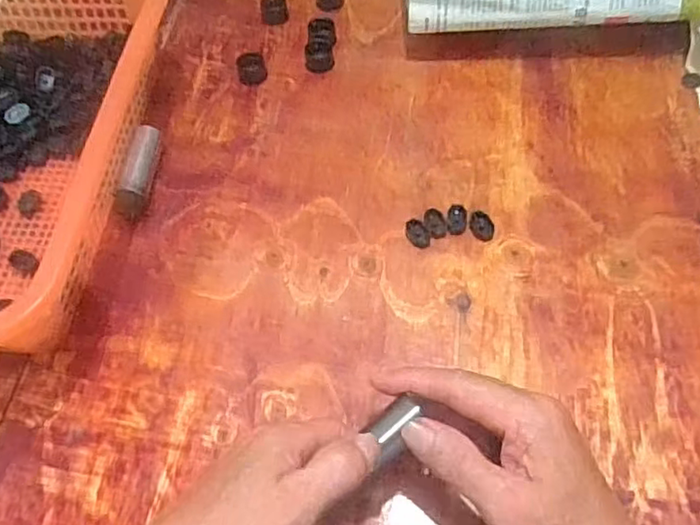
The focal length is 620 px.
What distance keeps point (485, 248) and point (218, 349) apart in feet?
0.65

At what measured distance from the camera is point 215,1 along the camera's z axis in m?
0.60

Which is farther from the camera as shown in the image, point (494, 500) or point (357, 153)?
point (357, 153)

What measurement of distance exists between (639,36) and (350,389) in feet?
1.29

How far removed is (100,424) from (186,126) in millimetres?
251

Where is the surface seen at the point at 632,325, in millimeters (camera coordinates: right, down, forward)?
(182, 40, 407)

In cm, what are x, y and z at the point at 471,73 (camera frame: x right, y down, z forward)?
(10.3, -16.1, 52.9)

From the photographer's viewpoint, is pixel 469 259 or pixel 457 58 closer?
pixel 469 259

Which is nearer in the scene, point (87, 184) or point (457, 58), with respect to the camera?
point (87, 184)

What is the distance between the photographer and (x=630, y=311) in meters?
0.41

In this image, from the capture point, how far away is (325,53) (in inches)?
21.08

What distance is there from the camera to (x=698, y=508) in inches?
13.81

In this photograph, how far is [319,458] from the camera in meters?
0.30

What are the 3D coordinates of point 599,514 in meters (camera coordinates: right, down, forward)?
(0.115, 0.116, 0.291)

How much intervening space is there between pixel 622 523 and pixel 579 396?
99 millimetres

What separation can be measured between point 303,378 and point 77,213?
17.3 centimetres

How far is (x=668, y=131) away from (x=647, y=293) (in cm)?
14.8

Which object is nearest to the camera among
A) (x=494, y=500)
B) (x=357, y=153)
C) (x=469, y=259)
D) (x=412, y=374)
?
(x=494, y=500)

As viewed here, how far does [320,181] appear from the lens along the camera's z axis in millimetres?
482

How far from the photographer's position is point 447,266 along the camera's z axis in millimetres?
437

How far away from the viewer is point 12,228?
470 mm

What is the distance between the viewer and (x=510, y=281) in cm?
42.8

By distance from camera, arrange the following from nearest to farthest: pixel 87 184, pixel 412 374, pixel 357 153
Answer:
pixel 412 374, pixel 87 184, pixel 357 153
